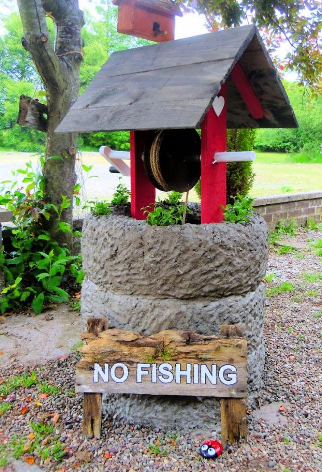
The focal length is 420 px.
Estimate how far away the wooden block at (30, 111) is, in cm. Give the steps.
Edge pixels: (20, 95), (46, 132)
Actual span ≈ 40.0 cm
Apparent span = √((46 - 20)² + (132 - 95)²) = 45 px
Distance from the camera = focal length · actual span / apparent span = 420 · 40.0 / 45 = 373.3 cm
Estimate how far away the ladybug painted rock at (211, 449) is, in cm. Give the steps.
Edge pixels: (200, 449), (222, 449)
Actual span ≈ 10.8 cm
Apparent span = 222 - 200 = 22 px
Distance from the camera = focal length · actual span / apparent span = 420 · 10.8 / 22 = 206.2 cm
